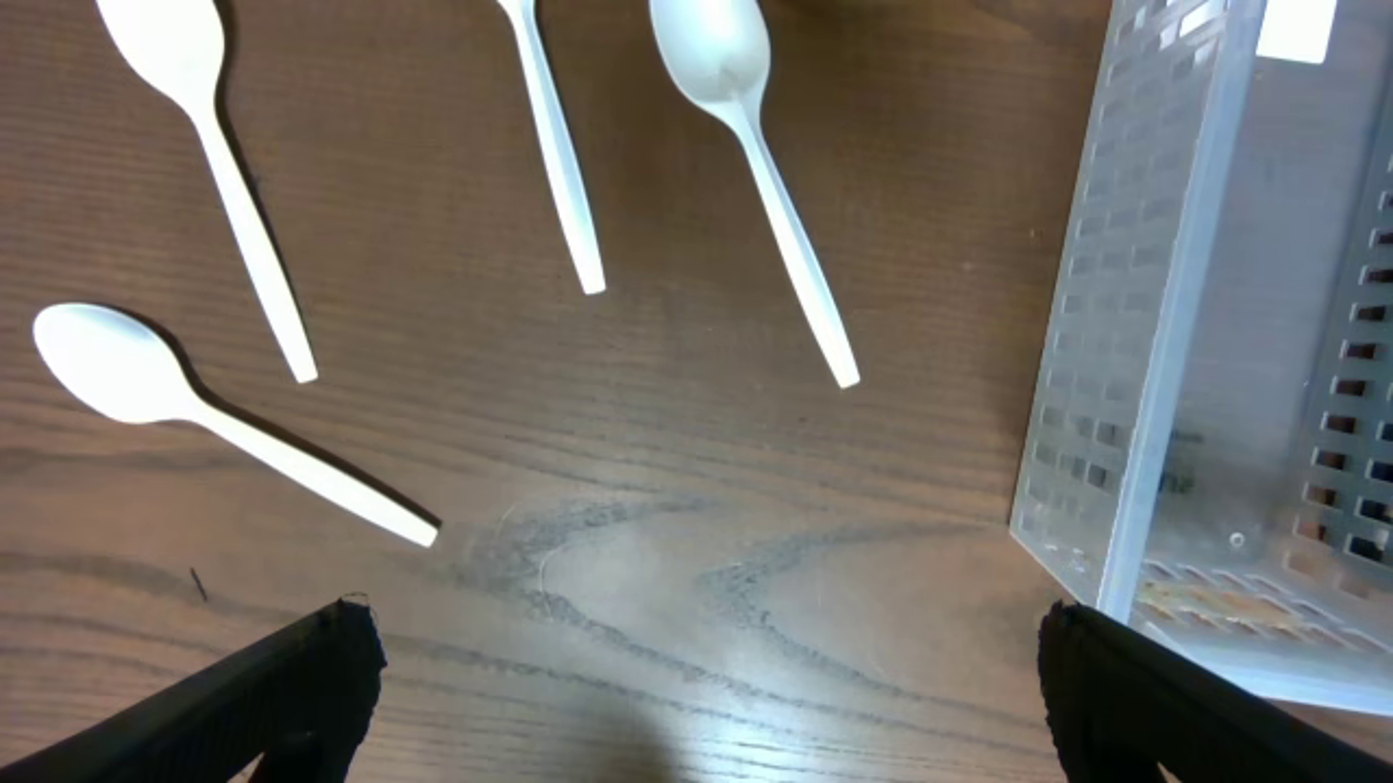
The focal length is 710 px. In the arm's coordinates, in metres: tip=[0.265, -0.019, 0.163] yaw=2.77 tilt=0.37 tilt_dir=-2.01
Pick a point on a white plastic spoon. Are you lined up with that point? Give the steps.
White plastic spoon: at (109, 355)
Going straight down, the gripper lands at: (687, 441)
Offset right in the image ≈ -0.218 m
Offset up in the image ≈ 0.031 m
Image right, in the arm's axes = (cos(yaw), sin(yaw)) = (cos(2.77), sin(2.77)) = (-0.932, 0.363)
Image up, in the arm's axes = (-sin(yaw), cos(yaw)) = (-0.363, -0.932)
Move = offset right × image right + offset up × image up = -0.218 × (-0.932, 0.363) + 0.031 × (-0.363, -0.932) = (0.192, -0.108) m
Target = tip + move = (0.265, -0.019) + (0.192, -0.108) = (0.457, -0.127) m
Length of the move = √(0.192² + (-0.108)²) = 0.220 m
Lined up (within 0.02 m)? 0.220 ≥ 0.02, so no
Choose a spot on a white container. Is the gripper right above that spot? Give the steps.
White container: at (1202, 512)
Going straight down, the gripper lands at: (687, 441)
Offset right in the image ≈ 0.200 m
Offset up in the image ≈ -0.026 m
Image right, in the arm's axes = (cos(yaw), sin(yaw)) = (cos(2.77), sin(2.77)) = (-0.932, 0.363)
Image up, in the arm's axes = (-sin(yaw), cos(yaw)) = (-0.363, -0.932)
Move = offset right × image right + offset up × image up = 0.200 × (-0.932, 0.363) + (-0.026) × (-0.363, -0.932) = (-0.177, 0.097) m
Target = tip + move = (0.265, -0.019) + (-0.177, 0.097) = (0.088, 0.078) m
Length of the move = √((-0.177)² + 0.097²) = 0.202 m
Lined up (within 0.02 m)? 0.202 ≥ 0.02, so no
